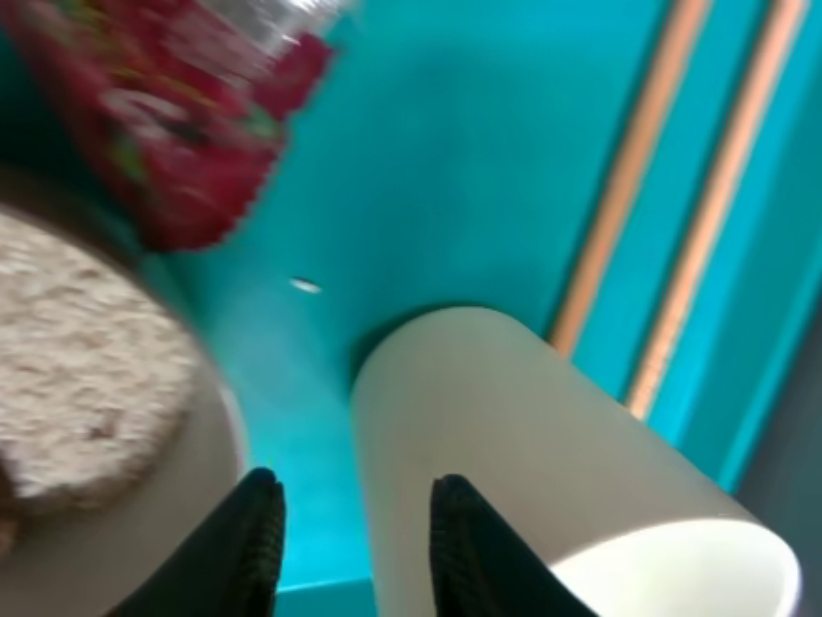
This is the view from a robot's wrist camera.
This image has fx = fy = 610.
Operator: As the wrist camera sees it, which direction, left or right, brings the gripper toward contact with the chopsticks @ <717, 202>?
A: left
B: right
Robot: B
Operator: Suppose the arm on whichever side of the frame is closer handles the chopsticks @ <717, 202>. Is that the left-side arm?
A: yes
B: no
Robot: B
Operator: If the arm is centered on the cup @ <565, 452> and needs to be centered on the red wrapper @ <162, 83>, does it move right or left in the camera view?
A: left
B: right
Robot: A
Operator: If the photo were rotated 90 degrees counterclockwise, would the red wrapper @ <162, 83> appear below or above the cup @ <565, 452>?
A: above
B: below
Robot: B
